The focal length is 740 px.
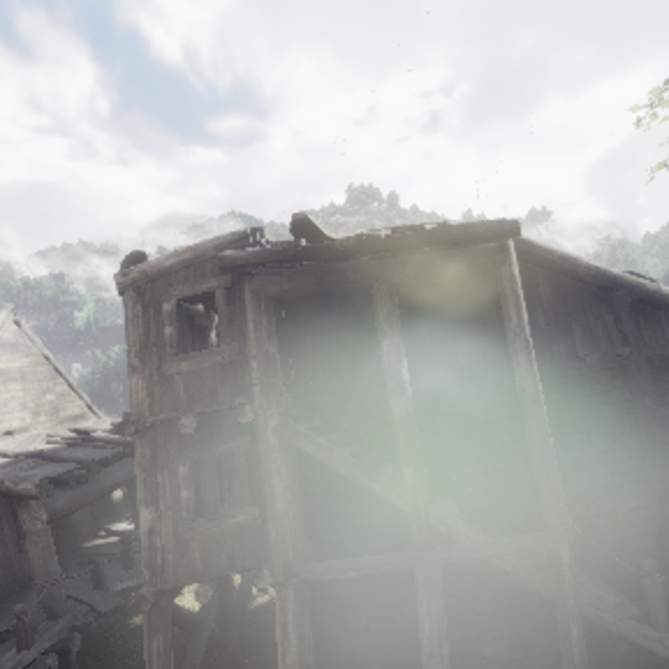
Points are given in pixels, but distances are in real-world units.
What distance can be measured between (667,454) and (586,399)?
6.44 feet

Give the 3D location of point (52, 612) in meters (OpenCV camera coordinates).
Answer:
(-4.95, 5.04, 14.45)

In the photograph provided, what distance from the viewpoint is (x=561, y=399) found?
1473 centimetres

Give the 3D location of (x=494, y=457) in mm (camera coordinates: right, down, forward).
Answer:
(3303, 2515, 14700)

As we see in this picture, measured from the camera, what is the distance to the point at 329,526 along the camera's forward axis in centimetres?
1497

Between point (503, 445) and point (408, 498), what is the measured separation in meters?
3.04

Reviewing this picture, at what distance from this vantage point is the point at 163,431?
13.4 meters

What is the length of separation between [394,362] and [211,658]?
961cm

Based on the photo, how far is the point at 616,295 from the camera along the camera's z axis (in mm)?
14665

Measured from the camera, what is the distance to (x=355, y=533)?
14.9 meters

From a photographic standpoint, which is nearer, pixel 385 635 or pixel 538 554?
pixel 538 554

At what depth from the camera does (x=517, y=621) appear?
1433cm

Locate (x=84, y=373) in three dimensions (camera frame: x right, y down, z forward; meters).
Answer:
(-16.09, 2.69, 52.48)

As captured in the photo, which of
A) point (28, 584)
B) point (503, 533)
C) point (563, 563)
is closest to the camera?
point (563, 563)

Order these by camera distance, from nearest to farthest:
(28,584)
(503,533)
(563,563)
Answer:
(563,563)
(503,533)
(28,584)

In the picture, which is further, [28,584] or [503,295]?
[28,584]

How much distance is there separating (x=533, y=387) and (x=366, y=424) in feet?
12.6

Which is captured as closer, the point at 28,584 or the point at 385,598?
the point at 385,598

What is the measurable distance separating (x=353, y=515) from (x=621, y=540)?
5.42 meters

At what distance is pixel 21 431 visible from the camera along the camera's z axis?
19.3m

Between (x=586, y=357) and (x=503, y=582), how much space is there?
4.75 m

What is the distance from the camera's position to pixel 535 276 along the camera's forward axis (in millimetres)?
15000

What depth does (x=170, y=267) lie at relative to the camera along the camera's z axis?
13621 millimetres
